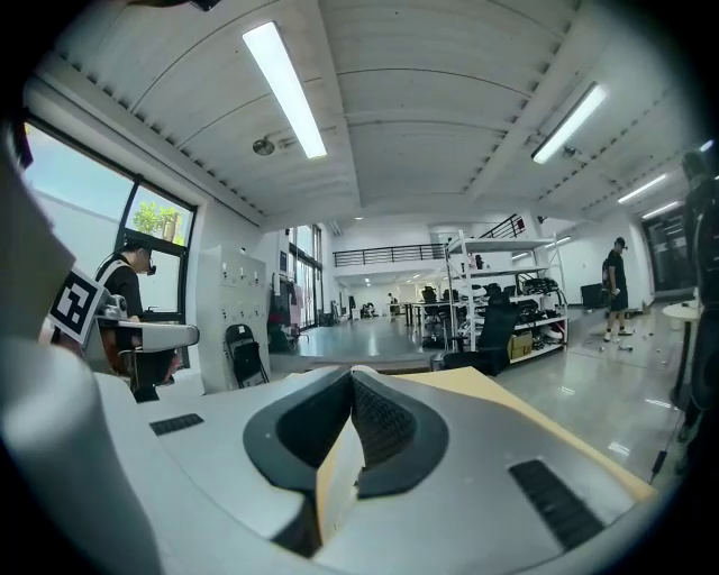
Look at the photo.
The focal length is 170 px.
### How do the table at (493,389) and point (369,174) compare, which is closer to the camera?
the table at (493,389)

### Would you say point (269,204) or point (365,253) is farther from the camera?
point (365,253)

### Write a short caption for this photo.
A fisheye view past a robot-style gripper shows a bright, white workshop with shelves, lockers and people.

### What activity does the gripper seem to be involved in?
Possibly a gripper handling test or demonstration

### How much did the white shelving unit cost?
I can't tell what the shelving unit cost, since the photo shows no price.

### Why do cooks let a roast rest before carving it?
Resting helps the meat hold on to its juices, so less runs out when it is carved.

